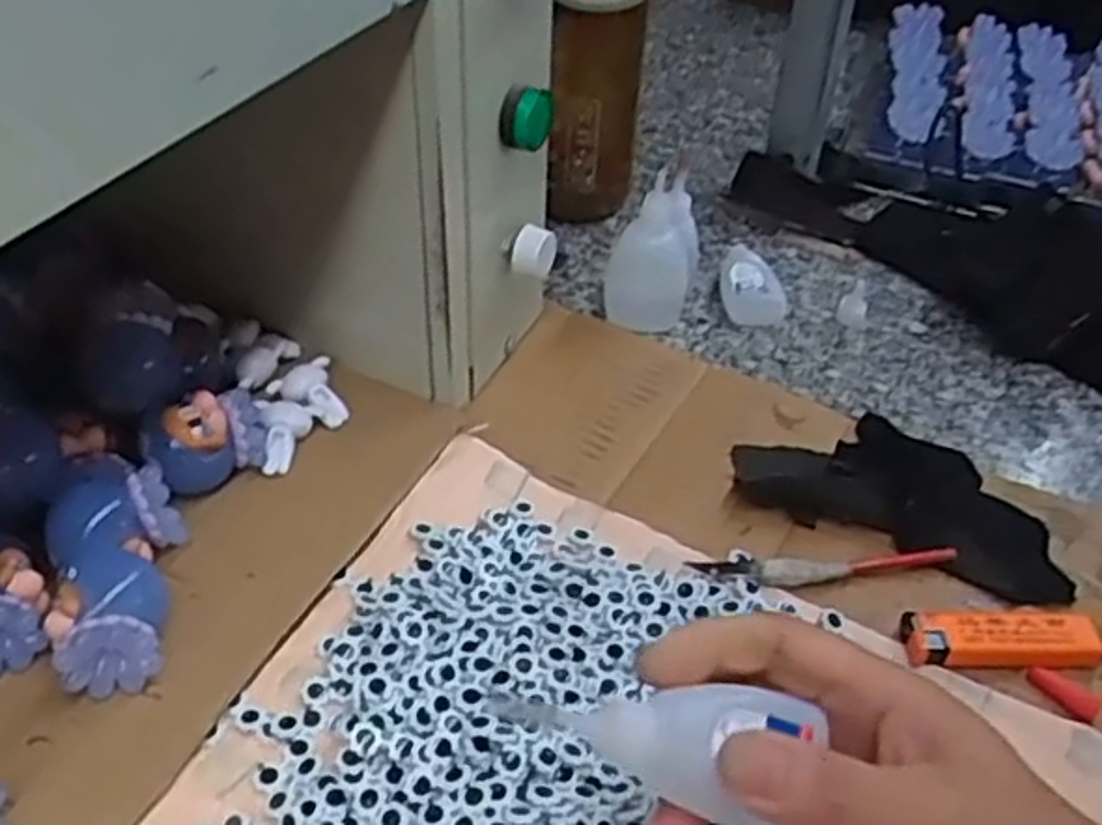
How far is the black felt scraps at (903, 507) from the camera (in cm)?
50.8
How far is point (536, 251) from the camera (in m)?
0.531
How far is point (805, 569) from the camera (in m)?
0.478
